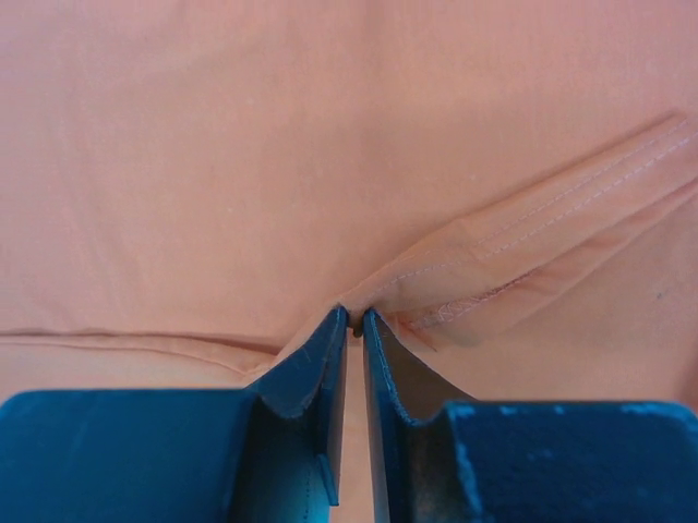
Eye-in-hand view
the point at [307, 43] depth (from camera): 17.1 cm
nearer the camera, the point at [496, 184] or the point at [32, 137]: the point at [496, 184]
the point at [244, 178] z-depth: 19.1 cm
